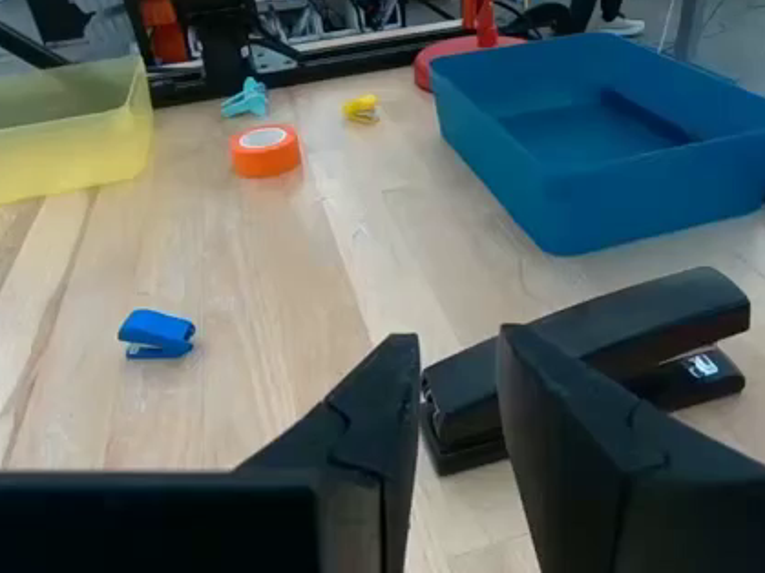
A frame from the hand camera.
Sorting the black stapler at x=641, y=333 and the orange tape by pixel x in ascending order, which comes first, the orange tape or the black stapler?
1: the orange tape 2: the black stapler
1
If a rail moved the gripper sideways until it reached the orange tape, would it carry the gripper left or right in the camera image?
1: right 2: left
2
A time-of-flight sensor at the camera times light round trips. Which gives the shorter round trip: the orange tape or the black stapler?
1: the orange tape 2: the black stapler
2
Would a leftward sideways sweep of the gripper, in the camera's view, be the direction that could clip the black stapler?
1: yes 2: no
2
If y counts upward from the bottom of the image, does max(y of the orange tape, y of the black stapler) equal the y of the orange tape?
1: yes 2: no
1
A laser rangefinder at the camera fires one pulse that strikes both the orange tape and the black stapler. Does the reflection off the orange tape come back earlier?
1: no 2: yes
1
